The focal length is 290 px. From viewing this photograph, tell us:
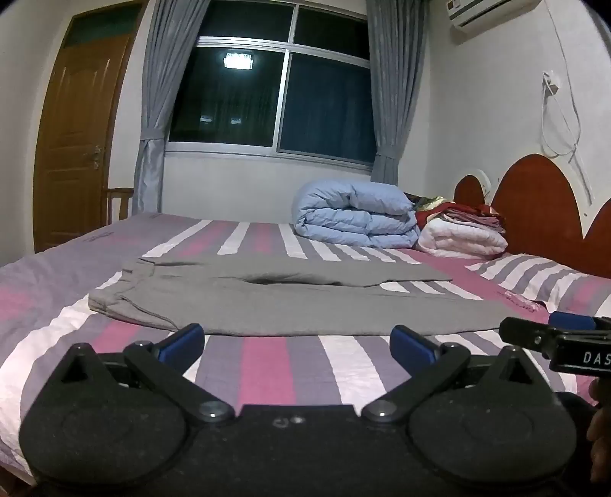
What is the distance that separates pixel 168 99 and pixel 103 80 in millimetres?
629

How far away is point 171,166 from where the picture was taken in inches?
69.50

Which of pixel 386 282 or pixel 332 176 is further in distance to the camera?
pixel 332 176

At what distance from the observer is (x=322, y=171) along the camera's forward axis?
6.540 ft

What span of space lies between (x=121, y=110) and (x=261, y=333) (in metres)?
2.066

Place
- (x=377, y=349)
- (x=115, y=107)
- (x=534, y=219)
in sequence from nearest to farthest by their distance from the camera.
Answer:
(x=377, y=349) < (x=534, y=219) < (x=115, y=107)

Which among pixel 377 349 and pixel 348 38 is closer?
pixel 377 349

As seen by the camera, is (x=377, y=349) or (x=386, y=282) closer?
(x=377, y=349)

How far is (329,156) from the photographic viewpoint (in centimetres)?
201.9

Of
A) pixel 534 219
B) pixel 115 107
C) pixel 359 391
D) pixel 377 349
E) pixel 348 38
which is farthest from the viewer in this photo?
pixel 348 38

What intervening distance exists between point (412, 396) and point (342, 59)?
245.1 centimetres

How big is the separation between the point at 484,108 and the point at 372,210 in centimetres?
123.7

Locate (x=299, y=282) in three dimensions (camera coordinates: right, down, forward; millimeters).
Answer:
(3, 40, 620)

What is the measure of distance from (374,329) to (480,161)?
166.2cm

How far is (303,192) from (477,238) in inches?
33.41

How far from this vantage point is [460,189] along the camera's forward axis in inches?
63.84

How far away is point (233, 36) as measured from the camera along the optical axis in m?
1.645

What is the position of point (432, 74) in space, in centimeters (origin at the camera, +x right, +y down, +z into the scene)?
(118.0, -166.8, 188.7)

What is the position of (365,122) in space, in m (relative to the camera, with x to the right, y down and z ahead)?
(0.525, -1.115, 2.002)

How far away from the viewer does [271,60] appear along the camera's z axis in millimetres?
1762

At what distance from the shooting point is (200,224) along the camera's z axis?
1.259 m

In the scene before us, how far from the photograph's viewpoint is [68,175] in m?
1.521

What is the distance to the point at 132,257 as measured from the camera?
653 mm
